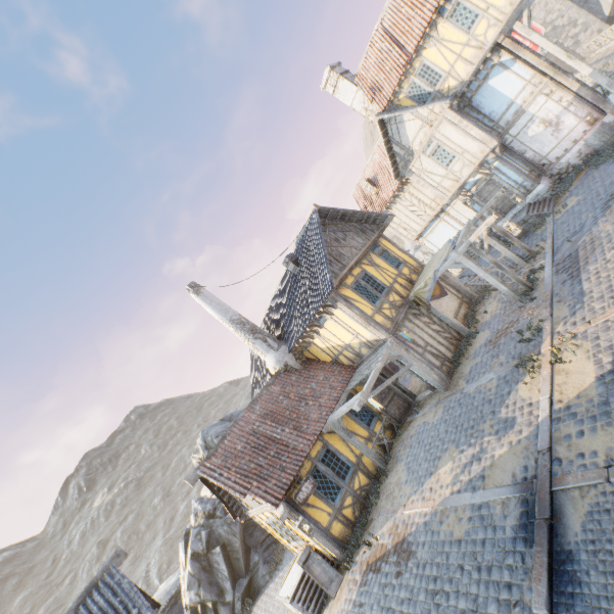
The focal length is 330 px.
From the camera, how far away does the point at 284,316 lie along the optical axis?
17246 mm

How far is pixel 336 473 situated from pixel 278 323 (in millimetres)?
8350

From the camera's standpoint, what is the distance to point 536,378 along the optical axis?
334 inches

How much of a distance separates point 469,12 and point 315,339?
53.0 feet

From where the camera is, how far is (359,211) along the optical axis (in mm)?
15652

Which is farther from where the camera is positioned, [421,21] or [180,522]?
[180,522]

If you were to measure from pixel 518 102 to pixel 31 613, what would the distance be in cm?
9521

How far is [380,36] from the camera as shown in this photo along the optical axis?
17.4 m

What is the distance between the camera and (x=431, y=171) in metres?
18.4

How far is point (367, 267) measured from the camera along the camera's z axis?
1493 centimetres

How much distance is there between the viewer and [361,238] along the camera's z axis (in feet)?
51.0

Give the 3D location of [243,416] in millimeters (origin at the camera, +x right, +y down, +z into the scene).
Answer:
(-2718, 4703, 14273)

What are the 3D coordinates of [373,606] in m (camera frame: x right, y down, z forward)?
(1.68, 7.53, 8.36)

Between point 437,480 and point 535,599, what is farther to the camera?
point 437,480

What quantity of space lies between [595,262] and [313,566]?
1330 cm

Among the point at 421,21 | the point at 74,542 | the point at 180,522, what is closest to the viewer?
the point at 421,21

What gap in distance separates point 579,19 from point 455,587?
5458 centimetres

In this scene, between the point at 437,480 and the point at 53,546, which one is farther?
the point at 53,546

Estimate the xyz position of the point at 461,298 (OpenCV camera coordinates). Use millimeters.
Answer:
(7690, -420, 16100)

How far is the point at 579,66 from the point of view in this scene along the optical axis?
13592 mm

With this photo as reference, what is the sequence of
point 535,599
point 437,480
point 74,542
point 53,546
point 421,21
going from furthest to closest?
point 53,546 → point 74,542 → point 421,21 → point 437,480 → point 535,599

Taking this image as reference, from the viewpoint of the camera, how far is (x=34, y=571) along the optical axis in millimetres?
71698

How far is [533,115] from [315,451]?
1839cm
